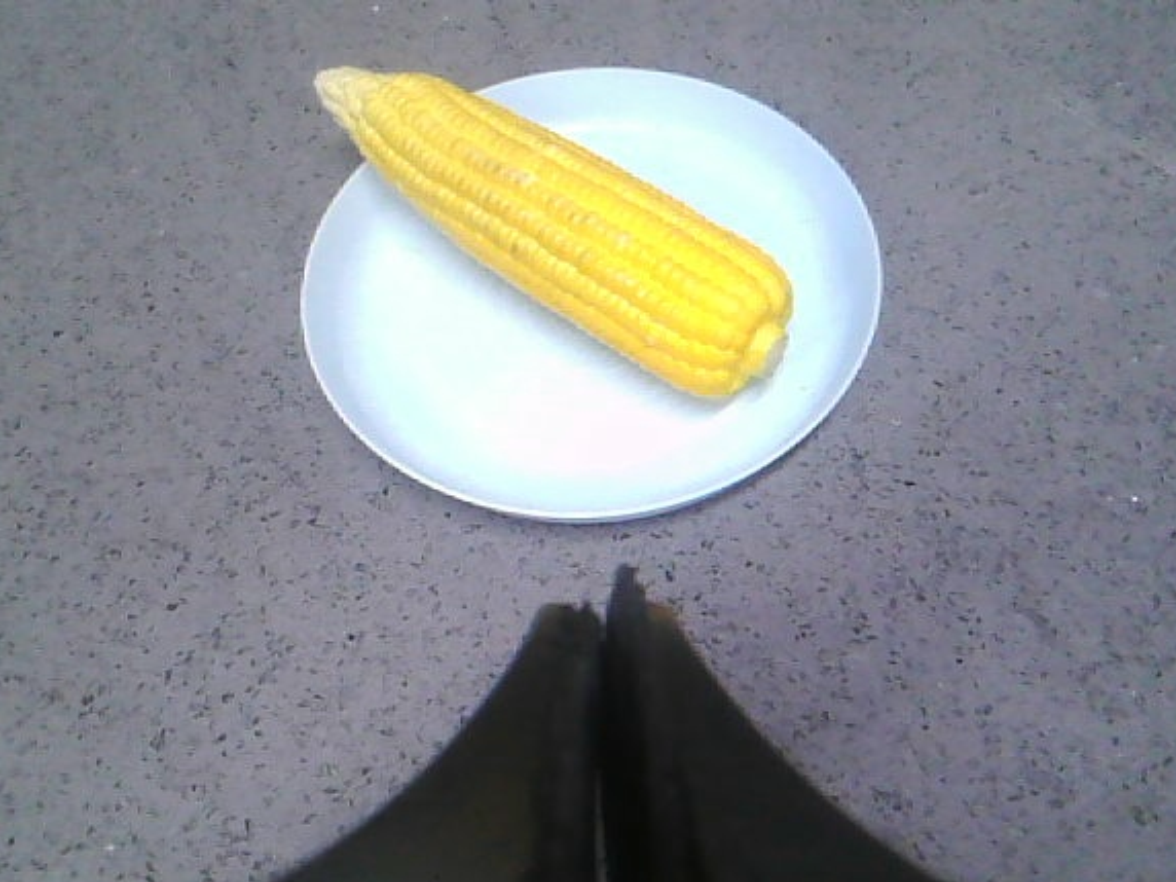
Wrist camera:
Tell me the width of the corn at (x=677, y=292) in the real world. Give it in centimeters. 4.5 cm
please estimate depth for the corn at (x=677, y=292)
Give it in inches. 11.0 in
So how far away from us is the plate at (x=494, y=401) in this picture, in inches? 12.5 in
